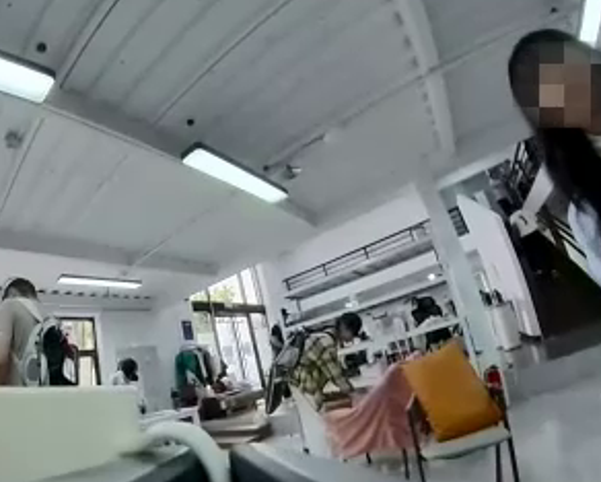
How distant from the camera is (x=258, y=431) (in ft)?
13.325

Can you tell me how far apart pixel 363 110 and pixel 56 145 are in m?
2.525

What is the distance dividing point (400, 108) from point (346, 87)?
74.4cm

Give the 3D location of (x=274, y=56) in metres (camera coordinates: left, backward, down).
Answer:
(0.127, -2.090, -1.298)

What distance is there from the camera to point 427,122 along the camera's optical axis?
3.379 meters

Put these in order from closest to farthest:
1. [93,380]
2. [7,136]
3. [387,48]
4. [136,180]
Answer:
[7,136] < [387,48] < [136,180] < [93,380]

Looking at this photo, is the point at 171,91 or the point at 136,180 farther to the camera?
the point at 136,180

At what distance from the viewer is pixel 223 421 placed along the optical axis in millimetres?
4758

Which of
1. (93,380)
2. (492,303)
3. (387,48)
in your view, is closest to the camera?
(387,48)

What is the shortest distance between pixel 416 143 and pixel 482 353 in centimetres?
241.2

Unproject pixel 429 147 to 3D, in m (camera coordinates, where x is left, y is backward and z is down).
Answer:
(-1.587, -3.853, -1.149)

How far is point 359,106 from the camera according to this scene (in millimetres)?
2843

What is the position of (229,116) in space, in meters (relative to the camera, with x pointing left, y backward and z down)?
(0.536, -2.440, -1.025)

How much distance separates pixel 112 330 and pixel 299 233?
12.187 ft

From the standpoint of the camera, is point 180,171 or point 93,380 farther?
point 93,380

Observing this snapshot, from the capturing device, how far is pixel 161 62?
1.779 metres

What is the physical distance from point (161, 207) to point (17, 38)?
7.291 ft

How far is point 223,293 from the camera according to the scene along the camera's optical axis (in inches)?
235.16

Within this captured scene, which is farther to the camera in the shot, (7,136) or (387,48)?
(387,48)

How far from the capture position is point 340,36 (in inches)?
82.60

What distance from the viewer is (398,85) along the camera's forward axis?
2.727 meters

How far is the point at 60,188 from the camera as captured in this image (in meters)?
2.312

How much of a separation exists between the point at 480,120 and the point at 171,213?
377.9cm
